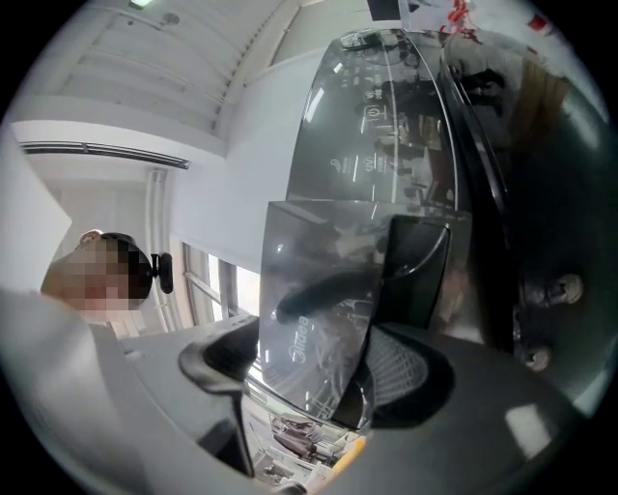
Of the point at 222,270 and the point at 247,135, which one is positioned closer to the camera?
the point at 247,135

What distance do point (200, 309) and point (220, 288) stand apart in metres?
1.57

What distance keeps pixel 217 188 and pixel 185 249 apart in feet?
7.42

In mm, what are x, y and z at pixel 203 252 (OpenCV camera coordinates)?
(-1958, 82, 2300)

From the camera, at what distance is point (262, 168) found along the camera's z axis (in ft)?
3.74

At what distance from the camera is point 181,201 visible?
2.00 meters

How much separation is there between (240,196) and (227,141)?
798mm

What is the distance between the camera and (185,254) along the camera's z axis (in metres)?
2.69

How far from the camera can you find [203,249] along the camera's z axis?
5.568 feet

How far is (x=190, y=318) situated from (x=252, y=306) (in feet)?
8.72

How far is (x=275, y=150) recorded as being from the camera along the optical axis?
1.07m

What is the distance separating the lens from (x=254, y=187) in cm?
119.0

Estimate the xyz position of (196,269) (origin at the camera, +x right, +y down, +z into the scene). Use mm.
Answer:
(-2369, 435, 2550)

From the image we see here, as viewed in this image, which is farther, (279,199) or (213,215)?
(213,215)

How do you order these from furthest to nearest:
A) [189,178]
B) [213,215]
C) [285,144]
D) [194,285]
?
[194,285] > [189,178] > [213,215] > [285,144]

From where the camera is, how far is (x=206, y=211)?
1.58 metres

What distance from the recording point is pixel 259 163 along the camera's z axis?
1149 mm

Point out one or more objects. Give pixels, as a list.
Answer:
- detergent drawer [323,290]
